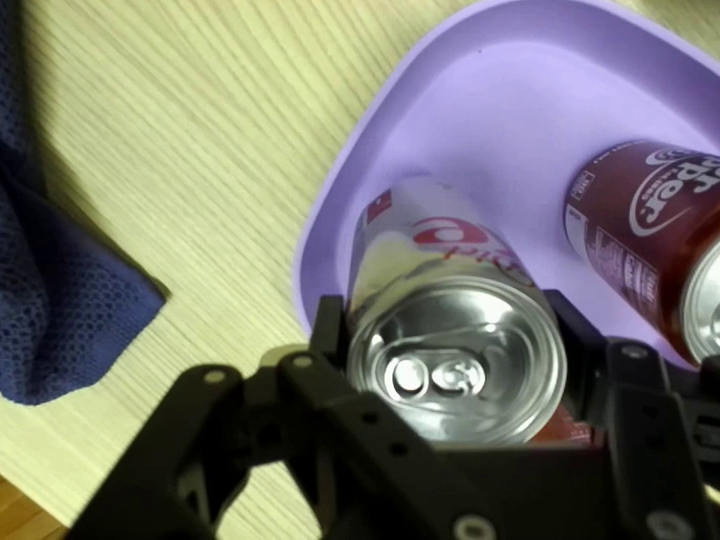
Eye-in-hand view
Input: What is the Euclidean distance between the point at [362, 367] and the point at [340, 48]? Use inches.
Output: 5.9 in
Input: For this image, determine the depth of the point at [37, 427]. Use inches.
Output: 11.8 in
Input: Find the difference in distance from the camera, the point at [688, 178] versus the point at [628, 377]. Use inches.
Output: 1.9 in
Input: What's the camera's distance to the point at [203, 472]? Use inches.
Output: 3.8 in
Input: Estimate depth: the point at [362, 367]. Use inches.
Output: 5.5 in
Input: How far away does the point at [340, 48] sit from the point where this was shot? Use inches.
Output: 9.0 in
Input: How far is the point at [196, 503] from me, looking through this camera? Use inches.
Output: 3.7 in
